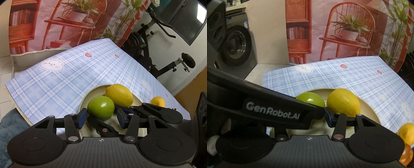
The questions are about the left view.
- Need depth of the green fruit @ <101, 108> from the camera. Measure in millimetres.
- 139 millimetres from the camera.
- Need depth of the exercise bike @ <146, 47> from the camera. Measure in millimetres.
- 1035 millimetres from the camera.
- Need depth of the cream plate @ <82, 102> from the camera. Measure in millimetres.
- 168 millimetres from the camera.
- Need depth of the blue checked tablecloth @ <64, 82> from the camera. Measure in millimetres.
- 207 millimetres from the camera.
- Need depth of the lemon @ <119, 95> from the camera. Measure in millimetres.
- 191 millimetres from the camera.
- Need depth of the point at <172, 29> from the camera. Measure in millimetres.
- 893 millimetres from the camera.
